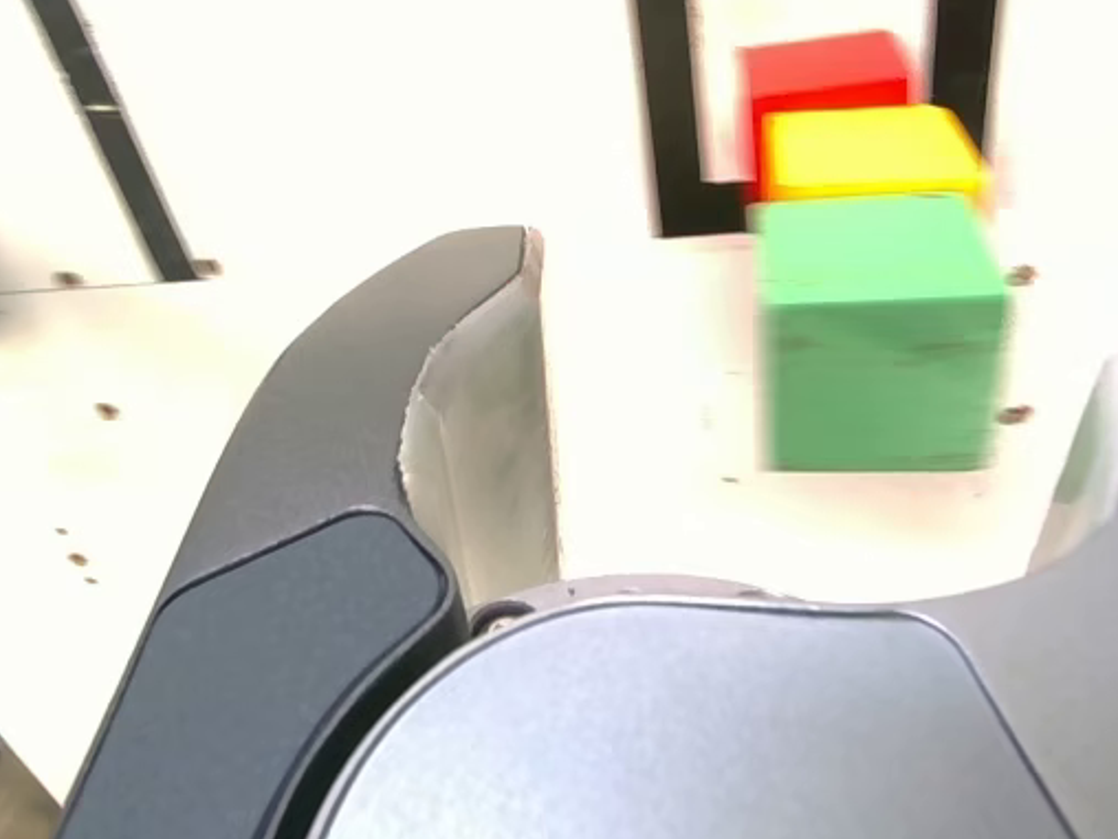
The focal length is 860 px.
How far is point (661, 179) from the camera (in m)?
0.268
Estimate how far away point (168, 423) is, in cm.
37.1
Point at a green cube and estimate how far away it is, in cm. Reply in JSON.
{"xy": [881, 291], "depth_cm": 14.9}
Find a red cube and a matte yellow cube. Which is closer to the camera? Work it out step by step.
Red cube: at (852, 71), depth ≈ 21.0 cm
Matte yellow cube: at (890, 148), depth ≈ 18.6 cm
Depths: 18.6 < 21.0
Closer: matte yellow cube
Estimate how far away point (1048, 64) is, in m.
0.230
